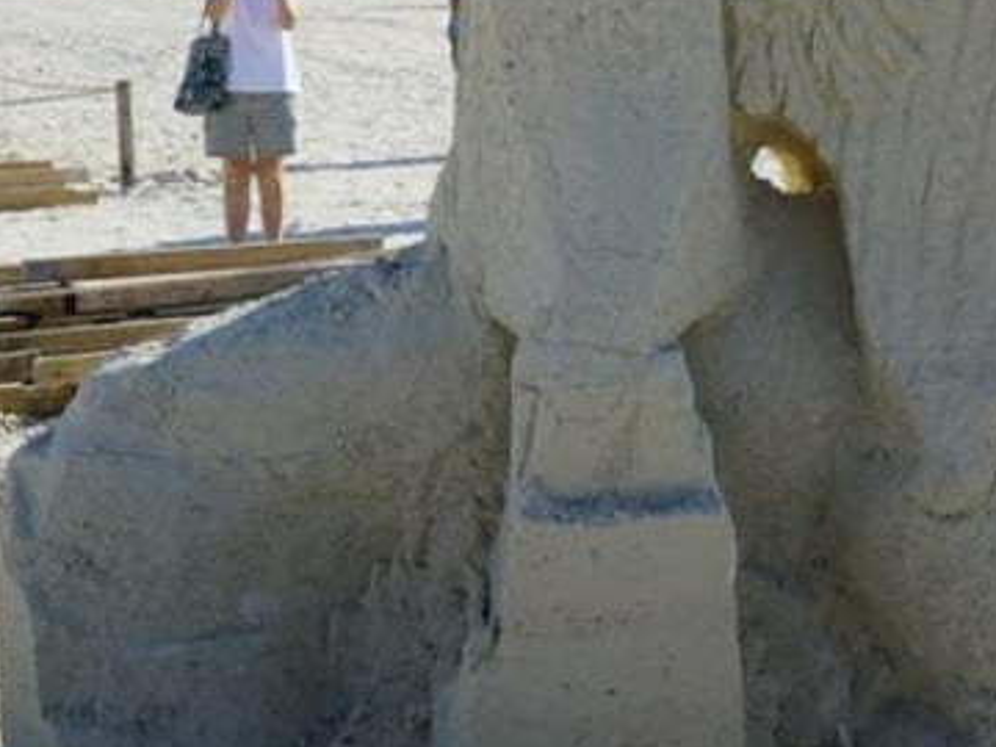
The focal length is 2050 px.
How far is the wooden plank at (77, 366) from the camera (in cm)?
625.0
